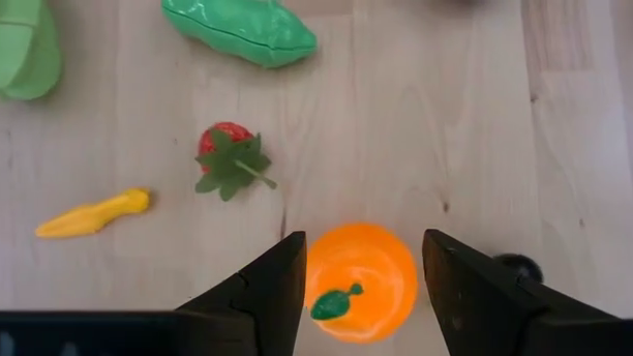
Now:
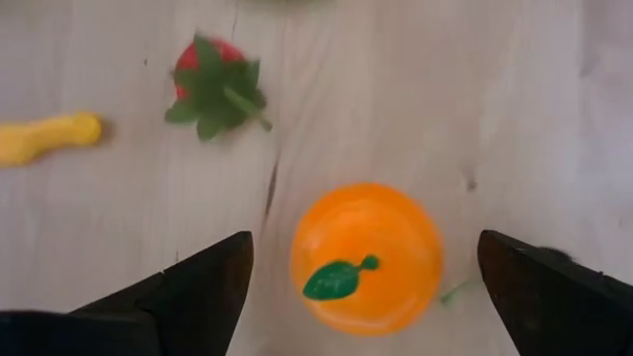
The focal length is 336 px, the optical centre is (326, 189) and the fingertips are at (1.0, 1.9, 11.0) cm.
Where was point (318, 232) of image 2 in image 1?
[318, 267]
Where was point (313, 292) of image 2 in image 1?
[318, 314]
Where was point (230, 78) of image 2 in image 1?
[239, 152]
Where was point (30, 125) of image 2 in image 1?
[97, 205]
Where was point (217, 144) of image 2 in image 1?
[236, 200]
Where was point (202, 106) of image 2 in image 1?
[221, 176]
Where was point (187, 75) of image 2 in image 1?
[208, 156]
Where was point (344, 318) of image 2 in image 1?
[342, 331]
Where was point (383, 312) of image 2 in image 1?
[370, 324]
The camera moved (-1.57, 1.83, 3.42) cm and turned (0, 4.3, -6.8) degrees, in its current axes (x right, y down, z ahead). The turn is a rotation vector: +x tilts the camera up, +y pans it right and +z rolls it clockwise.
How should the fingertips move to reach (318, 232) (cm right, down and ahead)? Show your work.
Match in image 1: (318, 267)
Lens distortion: small
With the camera's turn undone = (318, 267) rotated by (0, -4.3, 6.8) degrees = (283, 264)
Parallax in x = 283 - 318 = -35 px
Pixels from centre = 283 - 326 = -43 px
Depth = (focal length × move right - pixels from centre × move ahead) / parallax = (336 × (-1.57) - (-43) × 3.42) / (-35) = (-527.52 - (-147.06)) / (-35) = -380.46 / (-35) = 10.9 cm
Right of the camera = (x - centre x) × depth / focal length = (318 - 326) × 10.9 / 336 = -0.3 cm
Down from the camera = (y - centre y) × depth / focal length = (232 - 189) × 10.9 / 336 = 1.4 cm
Offset = (right, down, depth) - fingertips = (-0.3, 1.4, 10.9) - (1.0, 1.9, 11.0) = (-1.3, -0.5, -0.1) cm
Between the fingers? yes
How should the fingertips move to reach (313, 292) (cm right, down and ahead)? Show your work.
Match in image 1: (318, 314)
Lens distortion: small
With the camera's turn undone = (318, 314) rotated by (0, -4.3, 6.8) degrees = (278, 311)
Parallax in x = 278 - 313 = -35 px
Pixels from centre = 278 - 326 = -48 px
Depth = (focal length × move right - pixels from centre × move ahead) / parallax = (336 × (-1.57) - (-48) × 3.42) / (-35) = (-527.52 - (-164.16)) / (-35) = -363.36 / (-35) = 10.4 cm
Right of the camera = (x - centre x) × depth / focal length = (313 - 326) × 10.4 / 336 = -0.4 cm
Down from the camera = (y - centre y) × depth / focal length = (292 - 189) × 10.4 / 336 = 3.2 cm
Offset = (right, down, depth) - fingertips = (-0.4, 3.2, 10.4) - (1.0, 1.9, 11.0) = (-1.4, 1.3, -0.6) cm
Between the fingers? maybe
